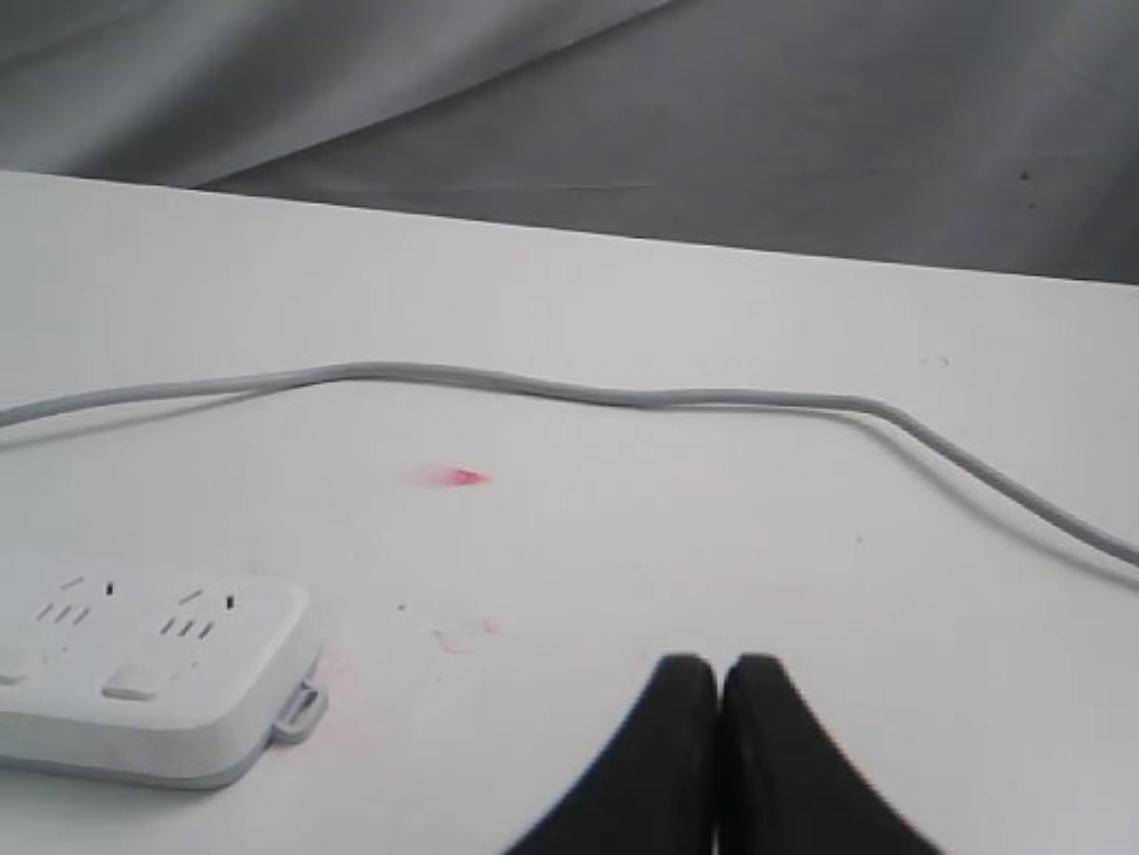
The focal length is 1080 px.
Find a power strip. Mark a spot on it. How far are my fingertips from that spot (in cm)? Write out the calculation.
Where the fingertips would meet: pixel (717, 793), depth ~ 12.0 cm
Power strip: pixel (148, 674), depth ~ 33.1 cm
Ahead = object depth - fingertip depth = 33.1 - 12.0 = 21.1 cm
Right of the fingertips ~ -16.9 cm
Down from the fingertips ~ 2.3 cm
Total distance = sqrt(ahead**2 + right**2 + down**2) = sqrt(21.1**2 + (-16.9)**2 + 2.3**2) = 27.1 cm
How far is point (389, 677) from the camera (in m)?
0.38
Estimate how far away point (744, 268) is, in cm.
67.9
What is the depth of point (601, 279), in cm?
66.0
